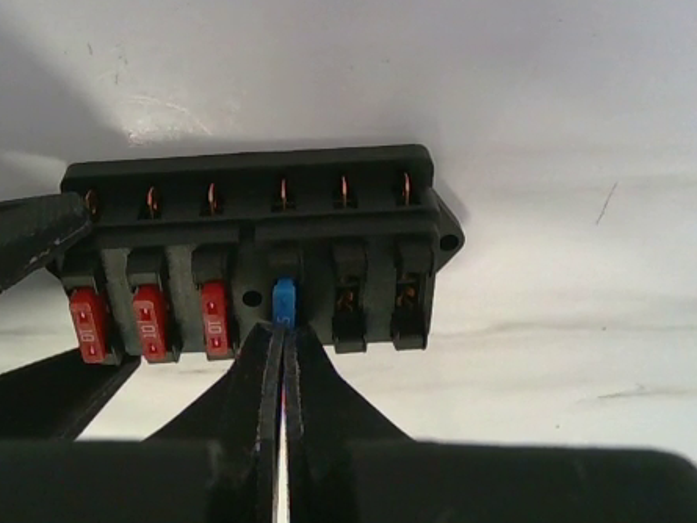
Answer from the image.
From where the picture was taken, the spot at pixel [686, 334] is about 20.7 cm away.
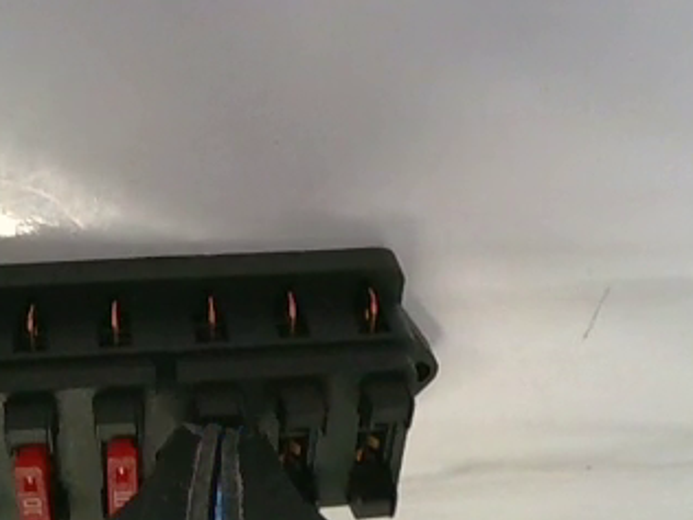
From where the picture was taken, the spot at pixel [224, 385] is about 14.9 cm away.
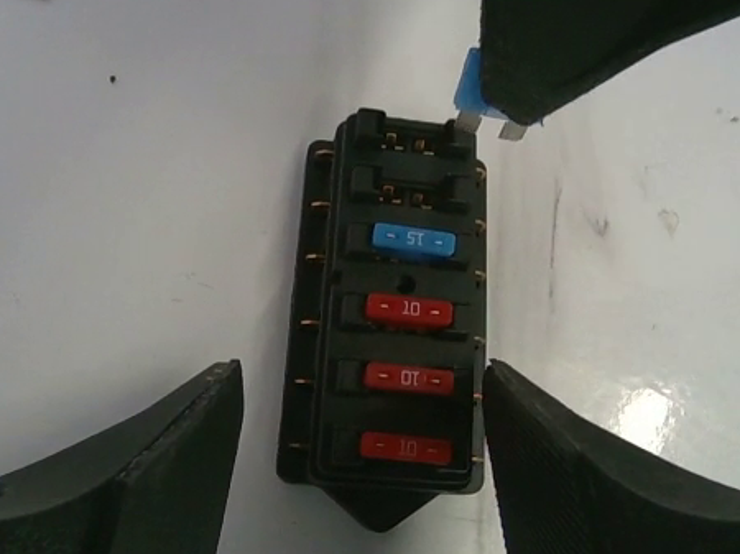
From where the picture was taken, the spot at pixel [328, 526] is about 16.1 cm away.
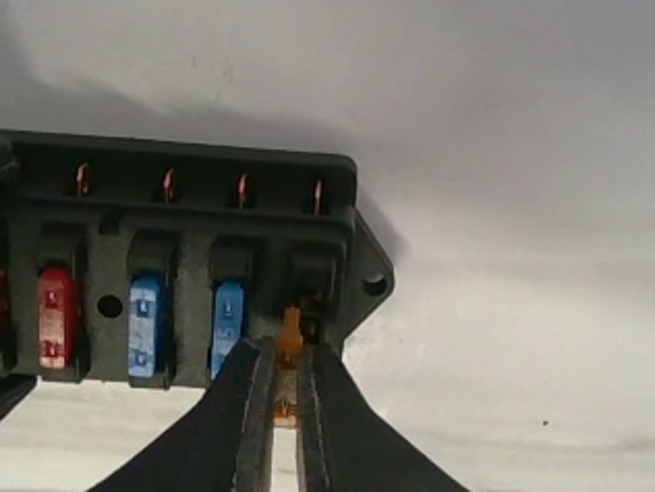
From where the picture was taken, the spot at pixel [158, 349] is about 15.8 cm away.
